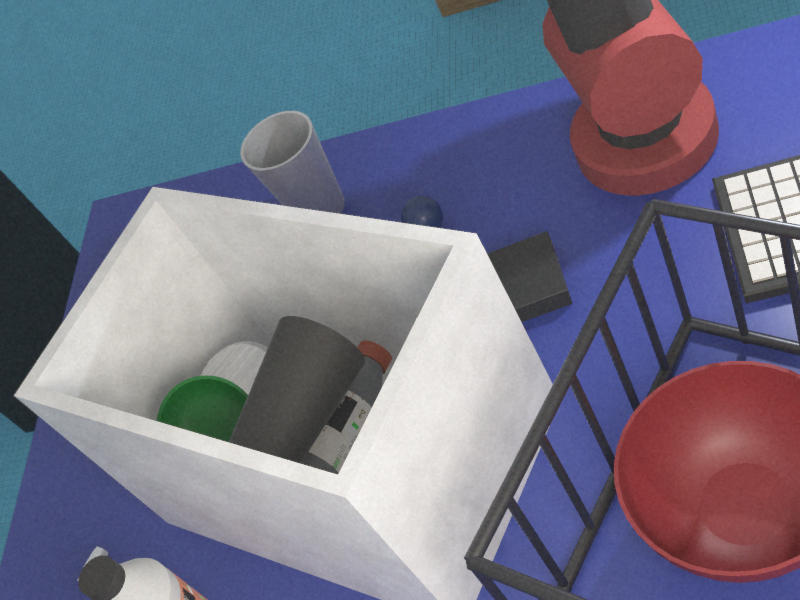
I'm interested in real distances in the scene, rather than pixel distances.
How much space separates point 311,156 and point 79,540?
0.410m

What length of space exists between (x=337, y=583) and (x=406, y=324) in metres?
0.211

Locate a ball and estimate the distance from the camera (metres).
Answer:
(422, 212), 1.045 metres

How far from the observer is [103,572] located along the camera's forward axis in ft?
2.605

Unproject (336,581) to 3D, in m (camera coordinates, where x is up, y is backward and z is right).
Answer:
(-0.221, -0.886, -0.050)

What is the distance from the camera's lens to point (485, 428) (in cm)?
81.0

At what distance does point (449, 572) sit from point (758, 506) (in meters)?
0.224

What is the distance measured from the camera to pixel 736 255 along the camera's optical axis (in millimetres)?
917

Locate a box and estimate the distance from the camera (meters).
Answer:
(531, 276), 0.973 meters

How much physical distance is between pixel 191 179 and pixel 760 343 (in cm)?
66.3

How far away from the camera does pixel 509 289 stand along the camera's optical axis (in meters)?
0.974

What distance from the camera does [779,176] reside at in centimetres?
94.4

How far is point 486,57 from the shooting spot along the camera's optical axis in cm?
258.4

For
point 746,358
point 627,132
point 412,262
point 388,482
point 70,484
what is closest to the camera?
point 388,482

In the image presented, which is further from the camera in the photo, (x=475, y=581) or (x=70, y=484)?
(x=70, y=484)

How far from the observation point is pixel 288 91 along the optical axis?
2.783 metres

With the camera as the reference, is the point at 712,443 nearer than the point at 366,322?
Yes

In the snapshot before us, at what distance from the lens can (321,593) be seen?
0.893 metres

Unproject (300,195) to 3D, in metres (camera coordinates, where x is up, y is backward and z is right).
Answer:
(0.101, -1.090, -0.096)
